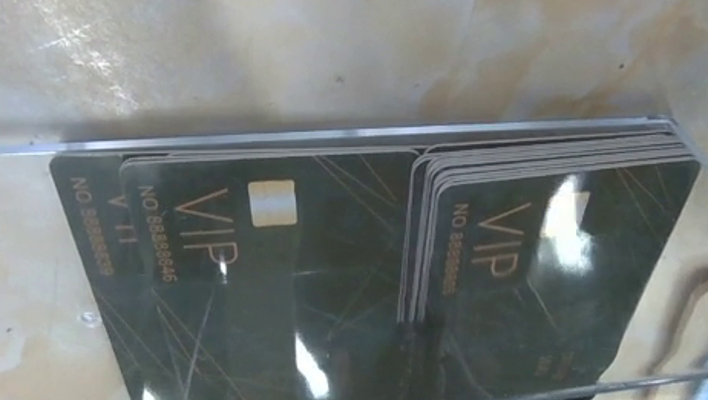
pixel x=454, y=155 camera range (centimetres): 13
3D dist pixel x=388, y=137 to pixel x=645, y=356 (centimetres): 12
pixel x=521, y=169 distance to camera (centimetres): 13
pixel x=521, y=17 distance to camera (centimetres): 12
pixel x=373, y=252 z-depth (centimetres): 14
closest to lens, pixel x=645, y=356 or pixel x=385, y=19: pixel x=385, y=19
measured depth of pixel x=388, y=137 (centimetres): 13
